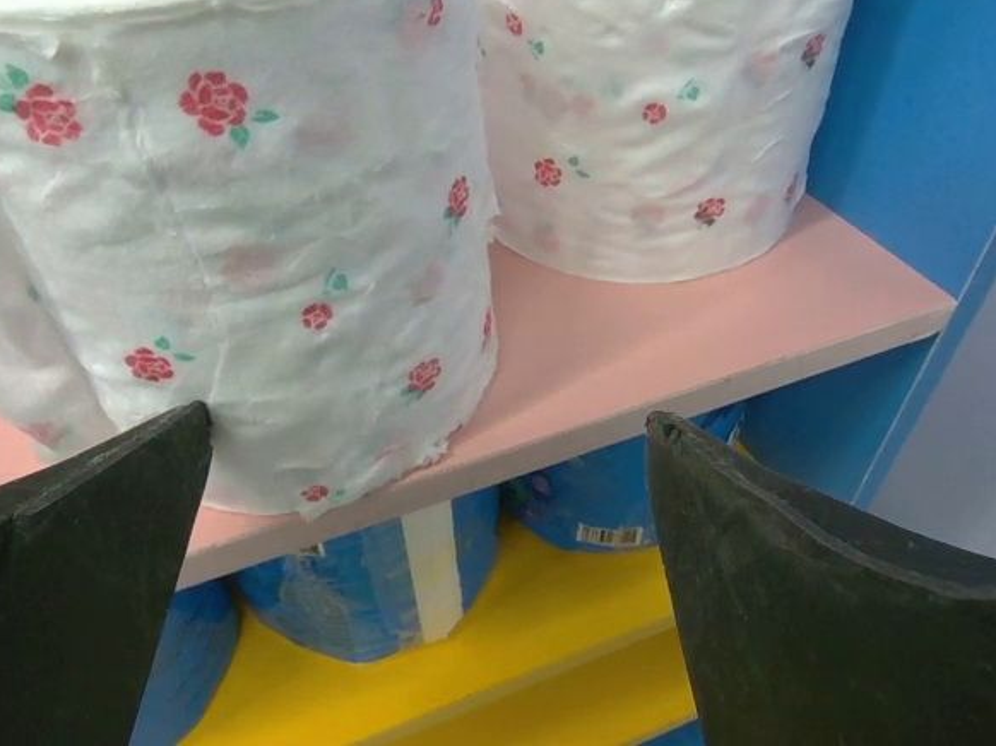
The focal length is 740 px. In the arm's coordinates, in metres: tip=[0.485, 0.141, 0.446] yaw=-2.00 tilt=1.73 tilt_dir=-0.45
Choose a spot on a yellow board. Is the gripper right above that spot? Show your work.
Yellow board: at (570, 604)
Going straight down, the gripper lands at: (438, 517)
Gap right in the picture ≈ 0.037 m
Gap up in the picture ≈ 0.049 m (as if seen from straight overhead; perspective puts the point's pixel below the landing spot)
Picture right, in the arm's axes = (cos(yaw), sin(yaw)) = (cos(-2.00), sin(-2.00)) = (-0.416, -0.909)
Picture up, in the arm's axes = (-sin(yaw), cos(yaw)) = (0.909, -0.416)
Move = gap right · picture right + gap up · picture up = 0.037 · (-0.416, -0.909) + 0.049 · (0.909, -0.416) = (0.029, -0.054) m
New position = tip + move = (0.485, 0.141) + (0.029, -0.054) = (0.514, 0.087) m
Distance to move = √(0.029² + (-0.054)²) = 0.061 m
Lined up (within 0.02 m)? 0.061 ≥ 0.02, so no
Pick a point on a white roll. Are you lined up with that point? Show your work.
White roll: at (192, 82)
Going straight down, the gripper lands at: (438, 517)
Gap right in the picture ≈ -0.023 m
Gap up in the picture ≈ -0.001 m
Picture right, in the arm's axes = (cos(yaw), sin(yaw)) = (cos(-2.00), sin(-2.00)) = (-0.416, -0.909)
Picture up, in the arm's axes = (-sin(yaw), cos(yaw)) = (0.909, -0.416)
Move = gap right · picture right + gap up · picture up = -0.023 · (-0.416, -0.909) + (-0.001) · (0.909, -0.416) = (0.009, 0.021) m
New position = tip + move = (0.485, 0.141) + (0.009, 0.021) = (0.494, 0.162) m
Distance to move = √(0.009² + 0.021²) = 0.023 m
Lined up (within 0.02 m)? 0.023 ≥ 0.02, so no
